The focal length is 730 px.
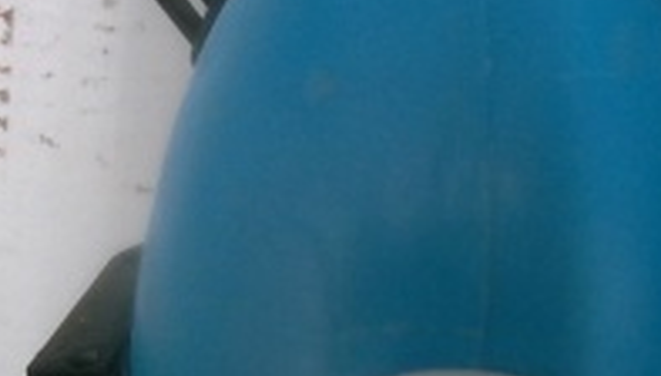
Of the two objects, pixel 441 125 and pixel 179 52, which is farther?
pixel 179 52

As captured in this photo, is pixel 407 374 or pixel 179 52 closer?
pixel 407 374

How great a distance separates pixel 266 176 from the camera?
0.251ft

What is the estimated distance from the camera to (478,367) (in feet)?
0.227

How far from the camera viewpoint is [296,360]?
70 mm

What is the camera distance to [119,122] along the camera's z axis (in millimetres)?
295

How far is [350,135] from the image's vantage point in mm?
75

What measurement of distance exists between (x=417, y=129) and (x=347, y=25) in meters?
0.015

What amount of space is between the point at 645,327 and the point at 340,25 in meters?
0.044

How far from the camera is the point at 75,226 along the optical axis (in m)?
0.302

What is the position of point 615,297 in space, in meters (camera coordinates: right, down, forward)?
(0.028, 0.011, 0.071)

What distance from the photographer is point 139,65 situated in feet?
0.956

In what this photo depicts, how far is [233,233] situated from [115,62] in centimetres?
23.4

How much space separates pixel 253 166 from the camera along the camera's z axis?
0.078m

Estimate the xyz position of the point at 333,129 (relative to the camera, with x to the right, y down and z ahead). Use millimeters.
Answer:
(0, -6, 76)

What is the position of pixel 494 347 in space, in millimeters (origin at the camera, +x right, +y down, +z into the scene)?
(16, 15, 69)

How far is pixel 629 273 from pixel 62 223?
270 mm

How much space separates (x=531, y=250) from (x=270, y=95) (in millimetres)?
32

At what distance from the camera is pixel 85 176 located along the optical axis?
0.299 metres

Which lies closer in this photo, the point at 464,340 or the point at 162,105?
the point at 464,340

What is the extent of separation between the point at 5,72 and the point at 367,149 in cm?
25.9
